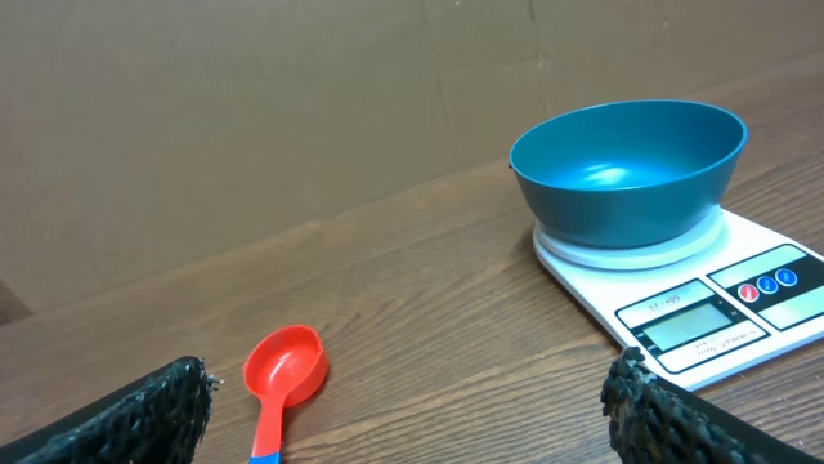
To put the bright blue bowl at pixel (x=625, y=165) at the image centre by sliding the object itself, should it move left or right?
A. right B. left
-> B
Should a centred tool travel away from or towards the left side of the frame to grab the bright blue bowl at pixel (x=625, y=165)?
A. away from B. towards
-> A
